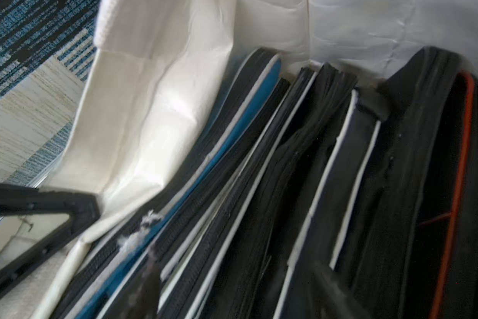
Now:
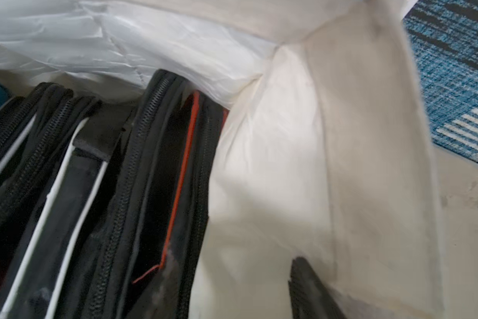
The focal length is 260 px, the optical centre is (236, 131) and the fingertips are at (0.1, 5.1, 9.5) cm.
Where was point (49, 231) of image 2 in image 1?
[340, 163]
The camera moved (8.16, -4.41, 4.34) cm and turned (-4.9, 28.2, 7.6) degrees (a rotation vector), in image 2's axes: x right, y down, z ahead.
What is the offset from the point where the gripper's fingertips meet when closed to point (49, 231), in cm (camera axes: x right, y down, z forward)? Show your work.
Same point in image 1: (340, 163)
Lens distortion: small
With the camera's turn undone = (340, 163) rotated by (4.9, -28.2, -7.6) degrees = (209, 134)
Shift in x = 209 − 49 = 160 px
Pixels from centre = 209 − 236 = -27 px
Depth = (focal length × move right − pixels from centre × move ahead) / shift = (260 × 8.16 − (-27) × 4.34) / 160 = (2121.6 − (-117.18)) / 160 = 2238.78 / 160 = 14.0 cm
Right of the camera ≈ -10.1 cm
Down from the camera ≈ 5.1 cm
Offset = (right, down, depth) − fingertips = (-10.1, 5.1, 14.0) − (0.1, 5.1, 9.5) = (-10.2, 0.0, 4.5) cm
Is that point where the fingertips would close? no
